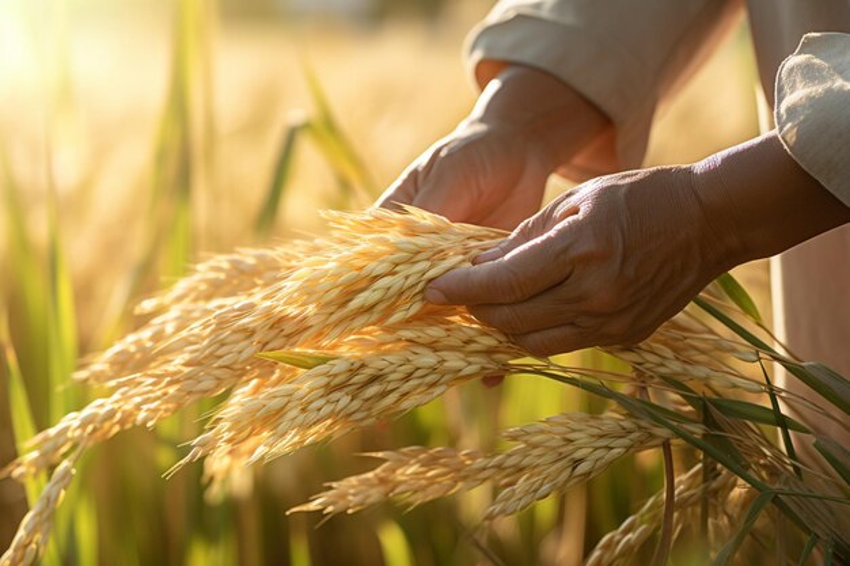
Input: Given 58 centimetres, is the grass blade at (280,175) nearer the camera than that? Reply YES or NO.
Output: NO
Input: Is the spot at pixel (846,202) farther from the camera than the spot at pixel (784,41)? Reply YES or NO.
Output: NO
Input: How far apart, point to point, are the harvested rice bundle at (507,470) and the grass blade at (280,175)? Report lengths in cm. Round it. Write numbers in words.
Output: forty-nine centimetres
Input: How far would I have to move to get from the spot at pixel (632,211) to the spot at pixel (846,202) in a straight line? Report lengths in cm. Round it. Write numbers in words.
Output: ten centimetres
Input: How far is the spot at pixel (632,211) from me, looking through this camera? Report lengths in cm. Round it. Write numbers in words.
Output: eighty-nine centimetres
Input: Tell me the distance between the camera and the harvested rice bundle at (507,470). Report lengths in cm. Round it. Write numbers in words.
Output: eighty-eight centimetres
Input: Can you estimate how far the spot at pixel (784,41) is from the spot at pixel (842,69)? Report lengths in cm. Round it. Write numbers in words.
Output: seventeen centimetres
